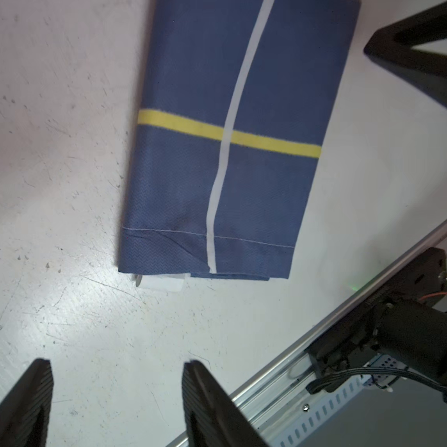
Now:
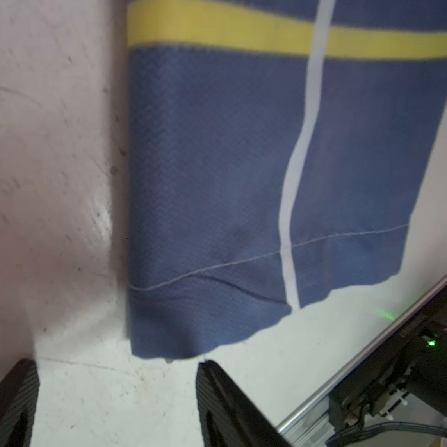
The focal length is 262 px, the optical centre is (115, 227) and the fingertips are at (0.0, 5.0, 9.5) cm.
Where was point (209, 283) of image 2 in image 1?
[163, 237]
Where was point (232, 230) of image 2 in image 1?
[179, 215]
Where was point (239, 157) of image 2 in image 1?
[183, 177]
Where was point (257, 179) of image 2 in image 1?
[193, 192]
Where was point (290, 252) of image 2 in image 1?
[213, 238]
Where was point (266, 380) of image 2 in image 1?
[239, 324]
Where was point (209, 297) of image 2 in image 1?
[161, 244]
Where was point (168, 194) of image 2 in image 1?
[145, 182]
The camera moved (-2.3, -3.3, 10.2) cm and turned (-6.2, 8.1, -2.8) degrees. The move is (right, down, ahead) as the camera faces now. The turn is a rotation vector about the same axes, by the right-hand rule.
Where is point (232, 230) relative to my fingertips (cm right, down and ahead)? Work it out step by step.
Same point in image 1: (179, 215)
Lens distortion: small
Without the rotation = (179, 215) rotated by (6.2, -8.1, 2.8) degrees = (142, 189)
Parallax in x = 142 - 232 = -90 px
Pixels from centre = 142 - 115 = 27 px
Depth = (focal length * move right - pixels from centre * move ahead) / parallax = (262 * (-2.3) - 27 * 10.2) / (-90) = (-602.6 - 275.4) / (-90) = -878 / (-90) = 9.8 cm
Right of the camera = (x - centre x) * depth / focal length = (232 - 115) * 9.8 / 262 = 4.4 cm
Down from the camera = (y - centre y) * depth / focal length = (230 - 227) * 9.8 / 262 = 0.1 cm
From the fingertips = (right, down, depth) - fingertips = (4.4, 0.1, 9.8) - (0.0, 5.0, 9.5) = (4.4, -4.9, 0.3) cm
If I closed now, would that point be between the fingertips? no
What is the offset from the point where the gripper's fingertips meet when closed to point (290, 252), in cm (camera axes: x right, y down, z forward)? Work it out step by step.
Same point in image 1: (213, 238)
Lens distortion: small
Without the rotation = (213, 238) rotated by (6.2, -8.1, 2.8) degrees = (173, 213)
Parallax in x = 173 - 290 = -117 px
Pixels from centre = 173 - 115 = 58 px
Depth = (focal length * move right - pixels from centre * move ahead) / parallax = (262 * (-2.3) - 58 * 10.2) / (-117) = (-602.6 - 591.6) / (-117) = -1194.2 / (-117) = 10.2 cm
Right of the camera = (x - centre x) * depth / focal length = (290 - 115) * 10.2 / 262 = 6.8 cm
Down from the camera = (y - centre y) * depth / focal length = (252 - 227) * 10.2 / 262 = 1.0 cm
From the fingertips = (right, down, depth) - fingertips = (6.8, 1.0, 10.2) - (0.0, 5.0, 9.5) = (6.8, -4.0, 0.7) cm
If I closed now, would that point be between the fingertips? no
